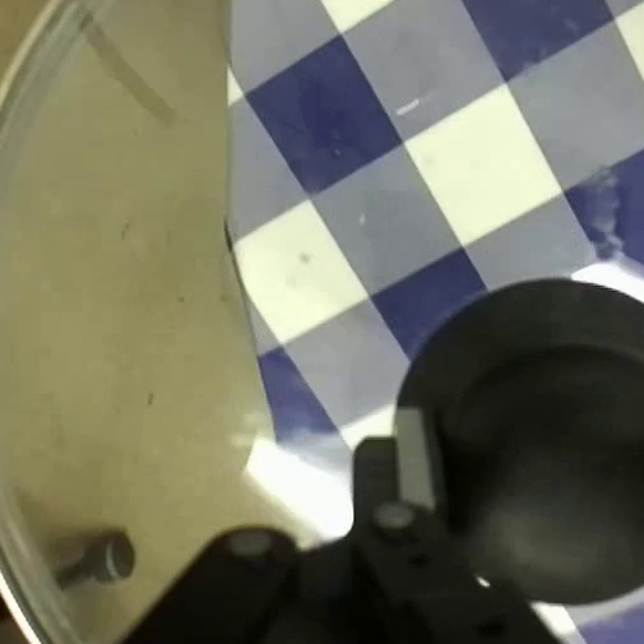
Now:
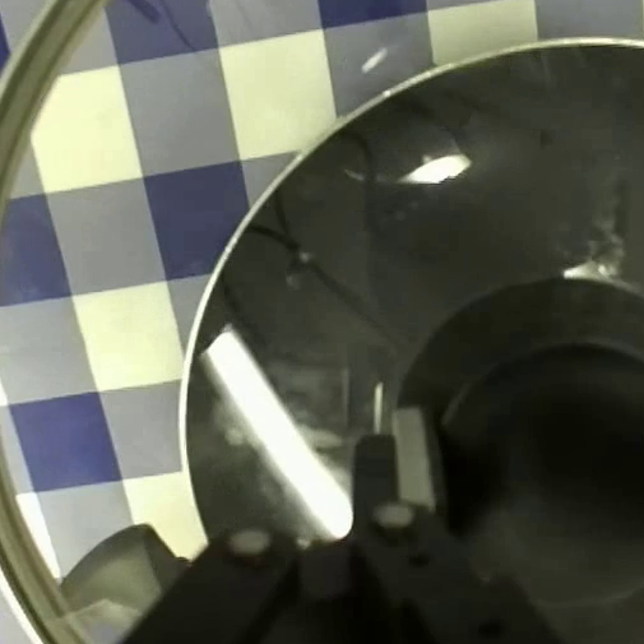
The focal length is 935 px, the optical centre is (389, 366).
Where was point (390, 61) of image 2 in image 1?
out of view
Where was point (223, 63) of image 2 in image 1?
out of view
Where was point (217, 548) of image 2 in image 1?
on the gripper
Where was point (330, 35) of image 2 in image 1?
out of view
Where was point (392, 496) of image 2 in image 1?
on the gripper
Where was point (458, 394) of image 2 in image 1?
moved
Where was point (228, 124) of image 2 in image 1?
out of view
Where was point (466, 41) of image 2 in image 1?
out of view
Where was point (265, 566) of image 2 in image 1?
on the gripper
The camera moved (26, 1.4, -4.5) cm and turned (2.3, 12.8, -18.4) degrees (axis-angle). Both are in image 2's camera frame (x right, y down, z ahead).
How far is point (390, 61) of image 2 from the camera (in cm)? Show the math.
Same point in image 1: out of view, so can't triangulate
Depth: about 36.0 cm
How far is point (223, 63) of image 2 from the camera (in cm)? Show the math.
Same point in image 1: out of view, so can't triangulate
Depth: about 36.2 cm
